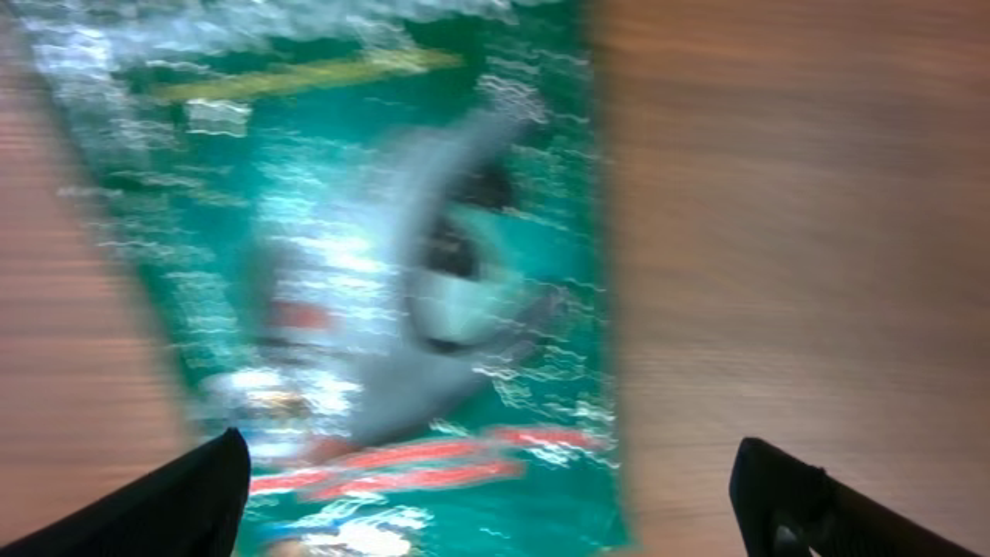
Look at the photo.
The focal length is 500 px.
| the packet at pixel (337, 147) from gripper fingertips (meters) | 0.09 |
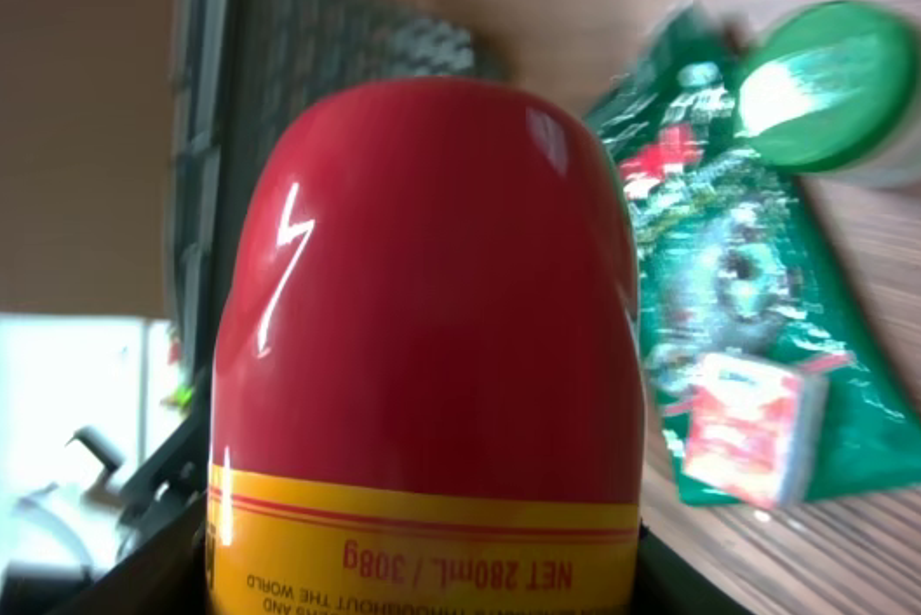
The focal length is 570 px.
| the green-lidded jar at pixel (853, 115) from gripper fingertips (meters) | 0.24 |
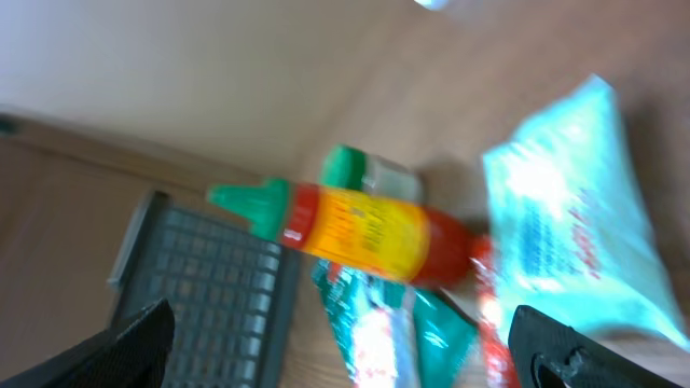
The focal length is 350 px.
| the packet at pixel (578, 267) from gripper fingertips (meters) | 0.11 |
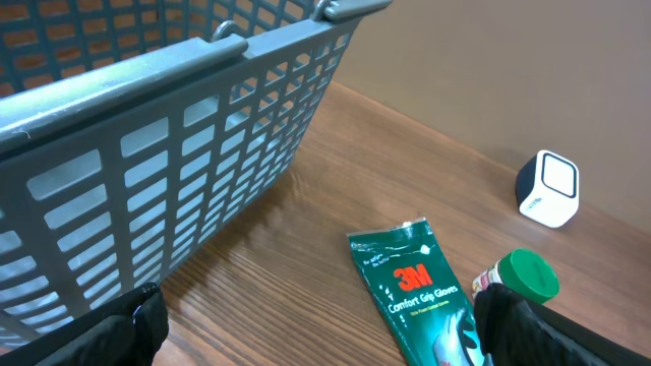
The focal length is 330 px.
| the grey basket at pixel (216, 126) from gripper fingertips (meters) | 0.15 |
